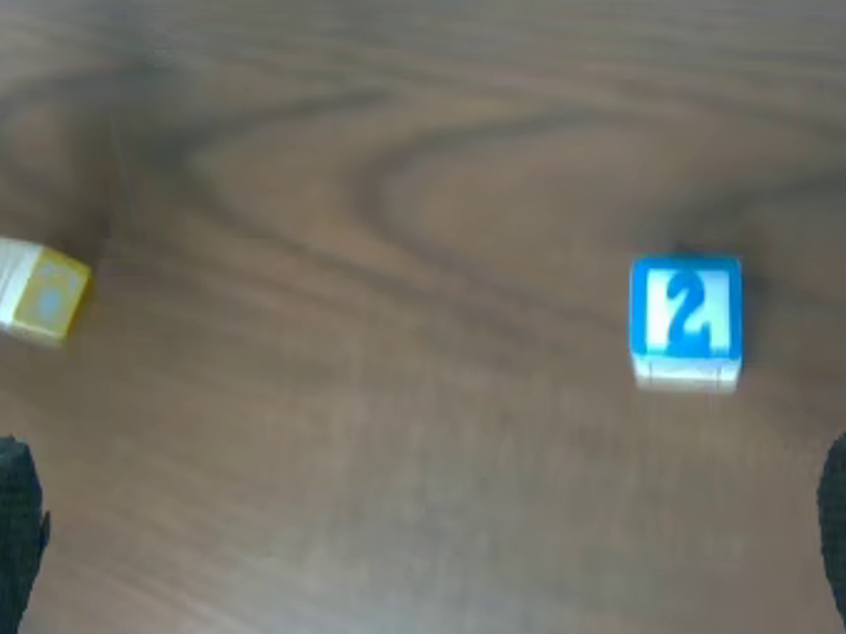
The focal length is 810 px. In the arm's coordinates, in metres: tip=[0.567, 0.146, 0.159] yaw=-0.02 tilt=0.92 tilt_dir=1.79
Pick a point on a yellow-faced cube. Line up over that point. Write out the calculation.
Yellow-faced cube: pixel (23, 284)
Going straight down, the gripper lands at: (587, 558)
Offset right in the image: about -0.197 m
Offset up in the image: about 0.093 m
Image right, in the arm's axes = (cos(yaw), sin(yaw)) = (cos(-0.02), sin(-0.02)) = (1.000, -0.020)
Image up, in the arm's axes = (-sin(yaw), cos(yaw)) = (0.020, 1.000)
Move = offset right * image right + offset up * image up = -0.197 * (1.000, -0.020) + 0.093 * (0.020, 1.000) = (-0.195, 0.097) m
New position = tip + move = (0.567, 0.146) + (-0.195, 0.097) = (0.372, 0.243) m
Distance to move = sqrt((-0.195)^2 + 0.097^2) = 0.218 m
Lined up before the move (within 0.02 m)? 0.218 >= 0.02, so no
